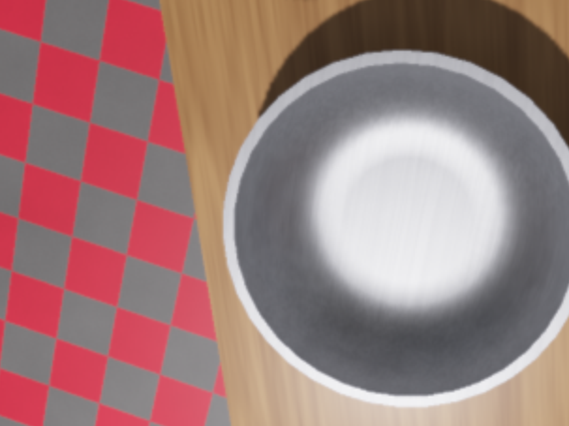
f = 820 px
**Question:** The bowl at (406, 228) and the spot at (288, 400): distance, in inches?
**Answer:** 3 inches

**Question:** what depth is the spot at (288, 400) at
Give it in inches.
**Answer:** 11 inches

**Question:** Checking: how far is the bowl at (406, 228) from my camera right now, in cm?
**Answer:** 24 centimeters

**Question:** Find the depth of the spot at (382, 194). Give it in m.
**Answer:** 0.24 meters

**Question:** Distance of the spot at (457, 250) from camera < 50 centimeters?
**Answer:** Yes

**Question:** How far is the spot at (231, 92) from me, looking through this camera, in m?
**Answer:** 0.25 meters

